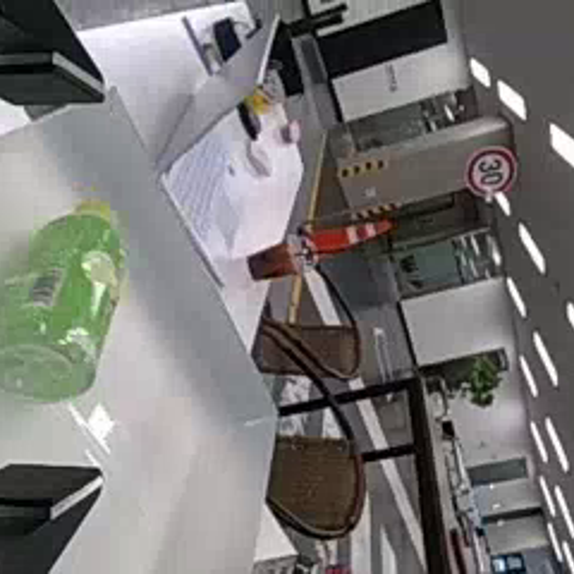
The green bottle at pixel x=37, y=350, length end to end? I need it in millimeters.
approximately 137 millimeters
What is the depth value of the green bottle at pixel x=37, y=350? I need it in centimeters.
approximately 28 centimeters
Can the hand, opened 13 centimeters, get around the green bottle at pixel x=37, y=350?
yes
